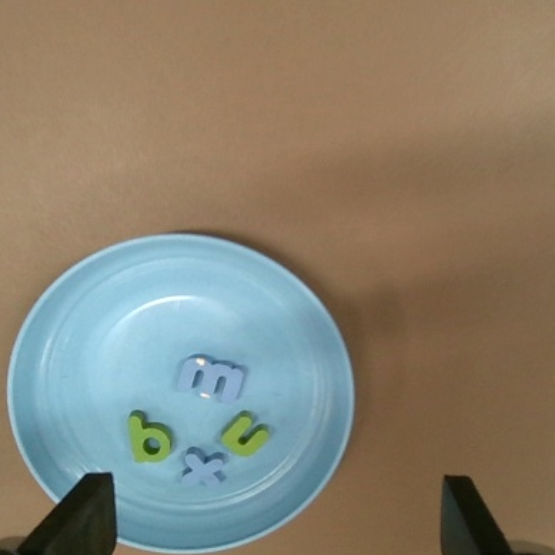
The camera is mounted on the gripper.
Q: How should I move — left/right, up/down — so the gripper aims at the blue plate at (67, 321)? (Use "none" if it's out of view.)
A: 0.133m left, 0.034m up
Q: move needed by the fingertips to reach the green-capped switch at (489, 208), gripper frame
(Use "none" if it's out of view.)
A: none
